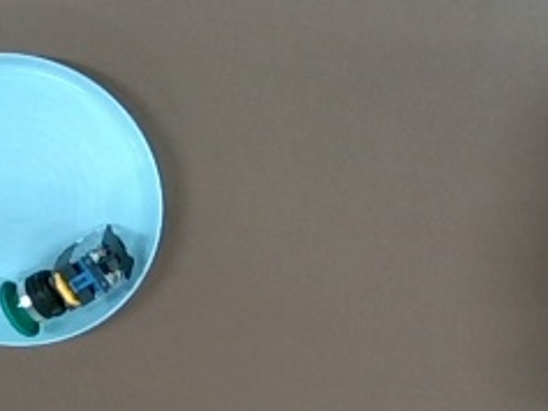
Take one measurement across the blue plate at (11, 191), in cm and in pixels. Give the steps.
Real size ≈ 18.2 cm
Edges: (11, 54), (11, 345)
Size in pixels = 345 - 54 = 291 px
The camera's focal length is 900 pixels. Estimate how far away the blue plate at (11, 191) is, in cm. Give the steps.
Depth = focal length · real size / size in pixels = 900 · 18.2 / 291 = 56.3 cm
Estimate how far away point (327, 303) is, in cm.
57.7
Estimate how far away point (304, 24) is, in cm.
53.6
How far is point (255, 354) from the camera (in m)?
0.585
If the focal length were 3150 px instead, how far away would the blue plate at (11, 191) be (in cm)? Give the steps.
Depth = focal length · real size / size in pixels = 3150 · 18.2 / 291 = 197.0 cm
